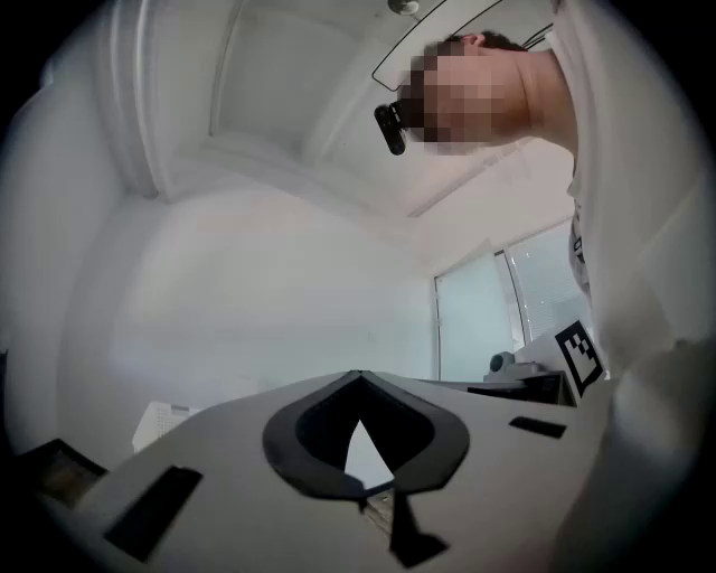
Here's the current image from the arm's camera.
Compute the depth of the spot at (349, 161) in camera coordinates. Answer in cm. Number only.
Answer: 177
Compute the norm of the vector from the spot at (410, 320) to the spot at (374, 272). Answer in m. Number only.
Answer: 0.62
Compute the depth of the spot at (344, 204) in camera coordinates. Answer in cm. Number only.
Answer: 166
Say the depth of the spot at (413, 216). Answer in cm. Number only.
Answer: 240
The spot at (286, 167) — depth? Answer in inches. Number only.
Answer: 57
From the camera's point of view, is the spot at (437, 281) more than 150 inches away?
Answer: No.
